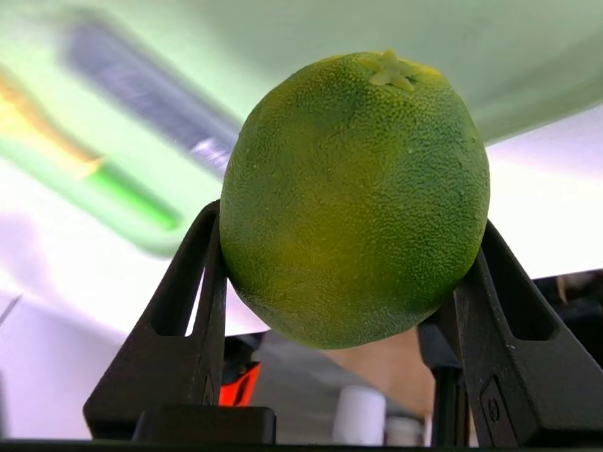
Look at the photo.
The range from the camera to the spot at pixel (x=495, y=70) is 17.8 centimeters.
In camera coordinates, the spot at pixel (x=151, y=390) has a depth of 7.3 centimeters.
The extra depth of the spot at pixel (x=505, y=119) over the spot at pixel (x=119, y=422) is 12.6 centimeters.
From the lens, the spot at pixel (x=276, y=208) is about 9.1 centimeters away.
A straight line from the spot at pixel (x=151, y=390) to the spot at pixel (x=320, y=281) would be 4.0 centimeters long.
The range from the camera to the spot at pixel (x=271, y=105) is 9.4 centimeters.
